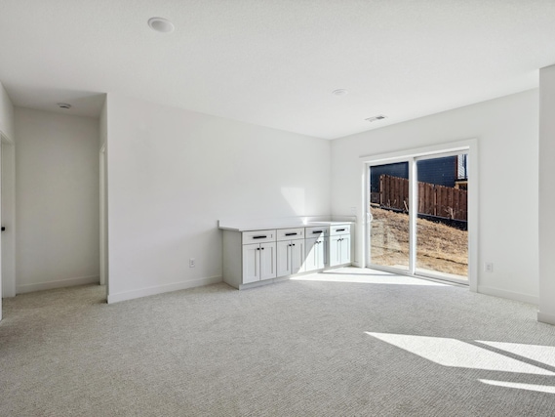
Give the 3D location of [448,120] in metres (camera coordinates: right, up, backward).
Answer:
(2.45, 1.26, -4.23)

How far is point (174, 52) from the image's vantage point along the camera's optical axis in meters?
2.55

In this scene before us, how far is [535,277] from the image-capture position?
347cm

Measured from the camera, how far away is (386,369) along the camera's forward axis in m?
2.09

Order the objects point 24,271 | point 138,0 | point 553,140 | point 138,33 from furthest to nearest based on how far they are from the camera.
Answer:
point 24,271
point 553,140
point 138,33
point 138,0

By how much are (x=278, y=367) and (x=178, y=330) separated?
3.67 feet

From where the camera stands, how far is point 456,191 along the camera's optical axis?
428cm

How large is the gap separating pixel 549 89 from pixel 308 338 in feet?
10.9

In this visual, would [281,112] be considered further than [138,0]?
Yes

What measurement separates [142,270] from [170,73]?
2.39m

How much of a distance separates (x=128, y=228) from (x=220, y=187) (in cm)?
142

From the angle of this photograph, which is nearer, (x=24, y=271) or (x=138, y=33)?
(x=138, y=33)

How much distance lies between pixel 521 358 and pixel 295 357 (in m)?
1.71

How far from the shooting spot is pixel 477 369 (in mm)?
2094

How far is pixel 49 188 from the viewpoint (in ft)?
13.6

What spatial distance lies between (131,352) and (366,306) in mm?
2441

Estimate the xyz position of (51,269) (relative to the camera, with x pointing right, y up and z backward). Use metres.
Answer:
(-3.27, -0.87, -4.17)

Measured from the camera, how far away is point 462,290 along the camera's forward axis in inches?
157

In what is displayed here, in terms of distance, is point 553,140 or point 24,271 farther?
point 24,271

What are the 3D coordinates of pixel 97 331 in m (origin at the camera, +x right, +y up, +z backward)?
(-1.69, -1.15, -2.71)

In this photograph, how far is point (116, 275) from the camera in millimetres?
3539

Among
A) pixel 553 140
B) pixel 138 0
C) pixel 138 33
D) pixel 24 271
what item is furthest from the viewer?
pixel 24 271

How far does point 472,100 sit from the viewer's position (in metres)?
3.79
